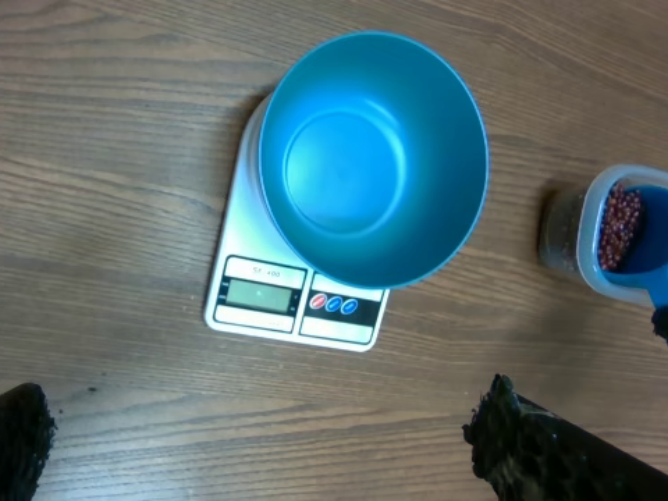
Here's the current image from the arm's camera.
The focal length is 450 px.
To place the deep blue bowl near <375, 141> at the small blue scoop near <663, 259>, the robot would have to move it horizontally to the right in the image.
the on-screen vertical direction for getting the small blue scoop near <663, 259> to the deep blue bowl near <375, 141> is up
